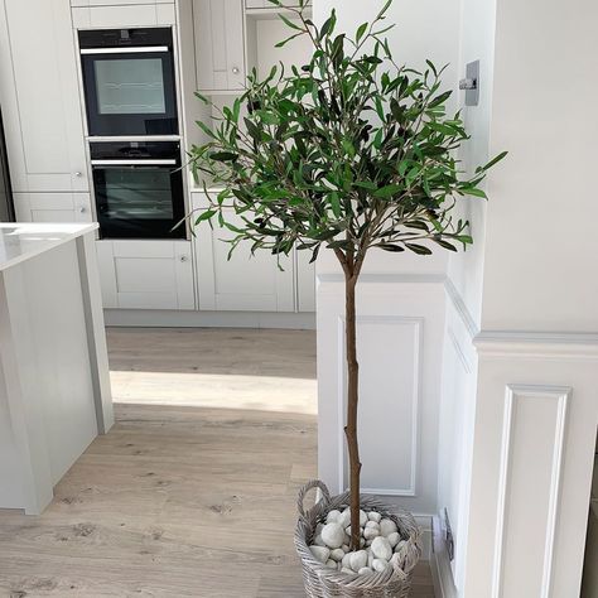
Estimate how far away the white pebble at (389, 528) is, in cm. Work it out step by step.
Opposite edges: (386, 517), (386, 537)
Actual size ≈ 5.4 cm
Apparent size = 537 - 517 = 20 px
Focal length ≈ 670 px
Depth = focal length · actual size / apparent size = 670 · 5.4 / 20 = 180.9 cm
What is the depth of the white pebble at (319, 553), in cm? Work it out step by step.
Opposite edges: (310, 546), (329, 558)
Actual size ≈ 5.8 cm
Apparent size = √((329 - 310)² + (558 - 546)²) = 22 px
Depth = focal length · actual size / apparent size = 670 · 5.8 / 22 = 176.6 cm
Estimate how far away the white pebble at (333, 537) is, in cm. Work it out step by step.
Opposite edges: (333, 522), (333, 548)
Actual size ≈ 7.0 cm
Apparent size = 548 - 522 = 26 px
Depth = focal length · actual size / apparent size = 670 · 7.0 / 26 = 180.4 cm
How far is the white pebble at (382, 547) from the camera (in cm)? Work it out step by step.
Opposite edges: (381, 536), (381, 559)
Actual size ≈ 6.0 cm
Apparent size = 559 - 536 = 23 px
Depth = focal length · actual size / apparent size = 670 · 6.0 / 23 = 174.8 cm
